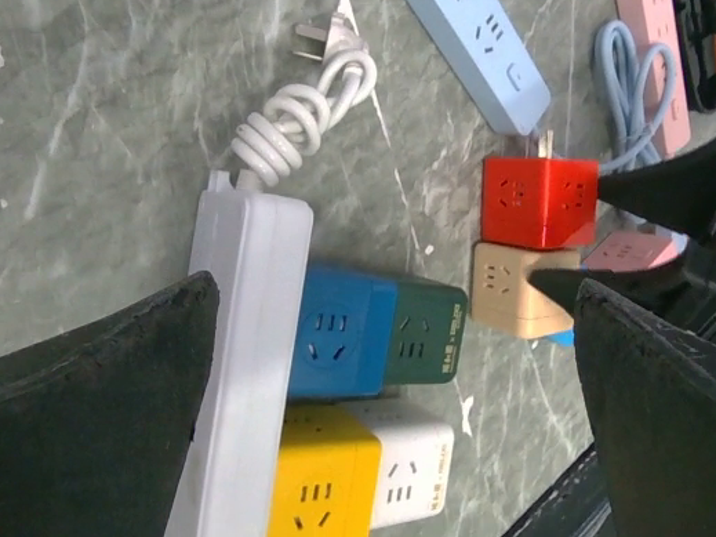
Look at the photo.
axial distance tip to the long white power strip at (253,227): 6.7 cm
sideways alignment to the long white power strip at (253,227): left 6.2 cm
